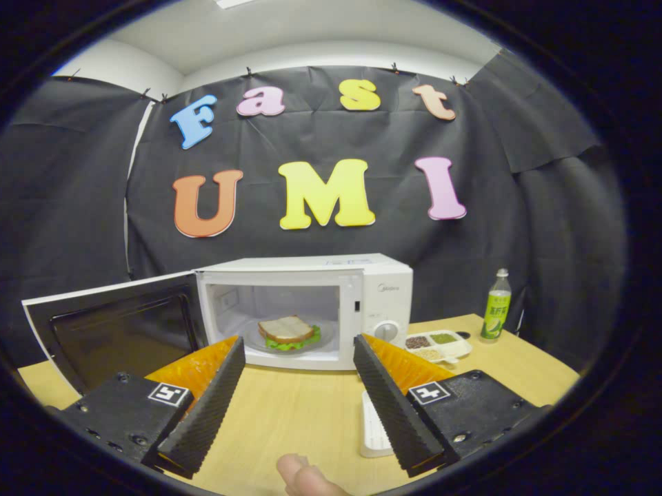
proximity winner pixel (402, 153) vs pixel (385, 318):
pixel (385, 318)
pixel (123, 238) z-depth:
599 millimeters
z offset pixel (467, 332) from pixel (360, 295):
156 millimeters
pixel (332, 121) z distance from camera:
842 millimeters
